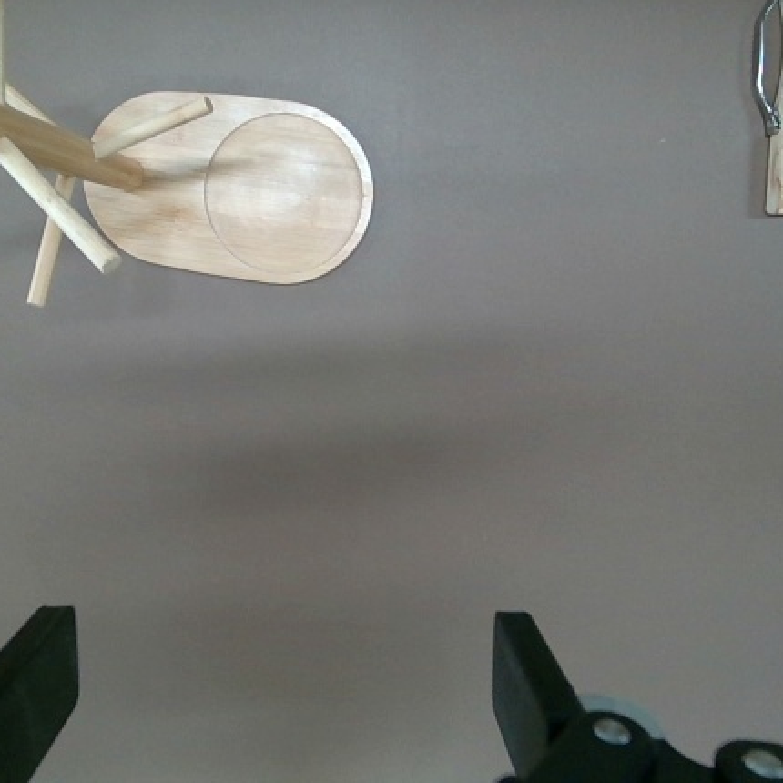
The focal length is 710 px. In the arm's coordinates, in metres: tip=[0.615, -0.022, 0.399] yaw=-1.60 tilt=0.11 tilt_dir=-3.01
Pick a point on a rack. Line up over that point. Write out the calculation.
Rack: at (274, 190)
Spot straight below the gripper: (311, 331)
Gap right in the image ≈ -0.025 m
Gap up in the image ≈ 0.110 m
Image right, in the arm's axes = (cos(yaw), sin(yaw)) = (cos(-1.60), sin(-1.60)) = (-0.029, -1.000)
Image up, in the arm's axes = (-sin(yaw), cos(yaw)) = (1.000, -0.029)
Move = gap right × image right + gap up × image up = -0.025 × (-0.029, -1.000) + 0.110 × (1.000, -0.029) = (0.111, 0.022) m
Goal = tip + move = (0.615, -0.022) + (0.111, 0.022) = (0.726, 0.000) m
Length of the move = √(0.111² + 0.022²) = 0.113 m
Lined up before moving (within 0.02 m)? 0.113 ≥ 0.02, so no
